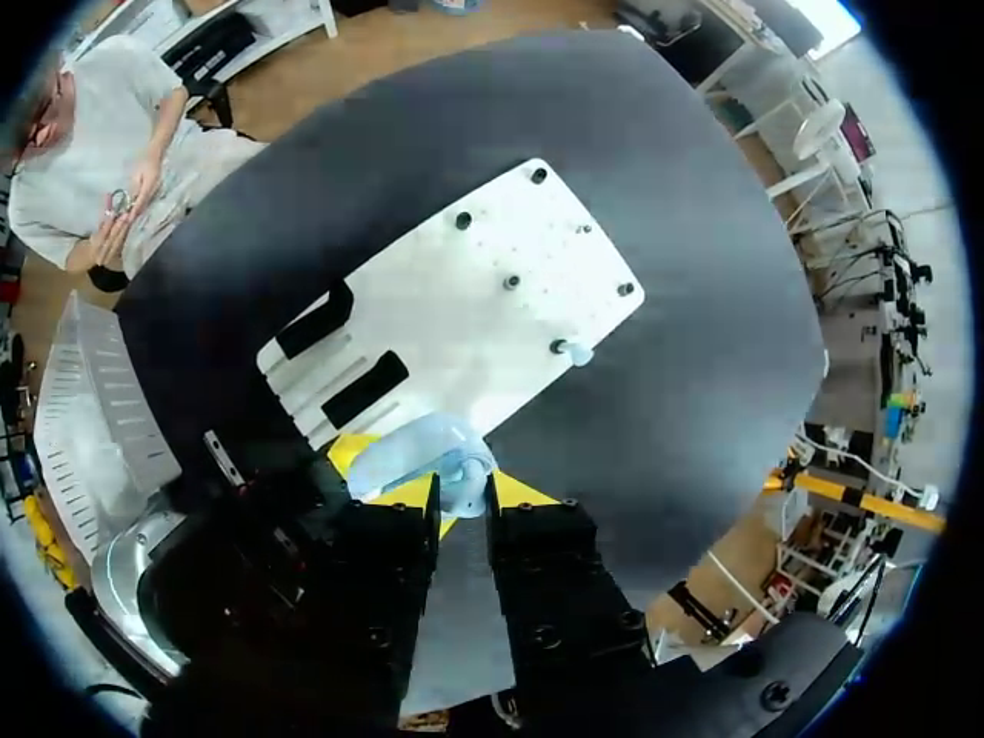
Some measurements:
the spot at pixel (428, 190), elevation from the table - 0 millimeters
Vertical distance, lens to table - 245 millimeters
